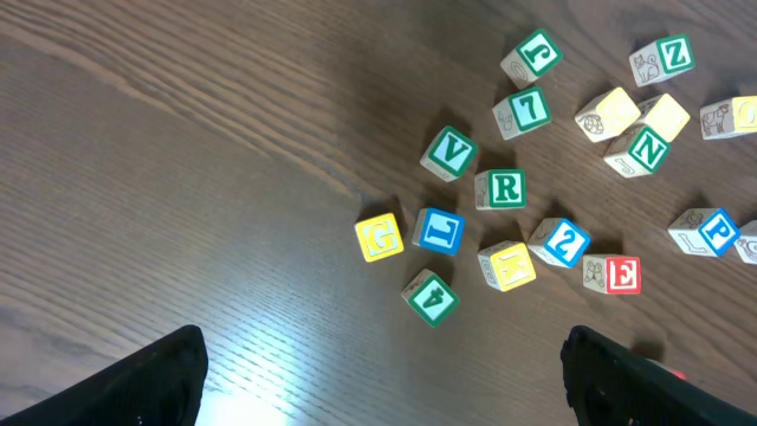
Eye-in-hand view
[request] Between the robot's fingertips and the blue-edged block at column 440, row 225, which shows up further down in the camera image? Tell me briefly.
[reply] The robot's fingertips are further down in the camera image.
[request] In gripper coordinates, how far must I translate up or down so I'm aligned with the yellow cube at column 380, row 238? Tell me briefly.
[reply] Move 7.0 centimetres down.
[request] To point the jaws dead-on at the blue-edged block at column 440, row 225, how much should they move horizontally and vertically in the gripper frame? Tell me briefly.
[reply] The gripper should go 4.5 centimetres right and 6.3 centimetres down.
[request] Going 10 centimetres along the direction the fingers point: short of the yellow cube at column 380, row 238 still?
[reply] yes
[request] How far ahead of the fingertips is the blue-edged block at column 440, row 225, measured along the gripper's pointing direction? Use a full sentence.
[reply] For the fingertips to be even with the blue-edged block at column 440, row 225, the arm must advance 18.5 centimetres.
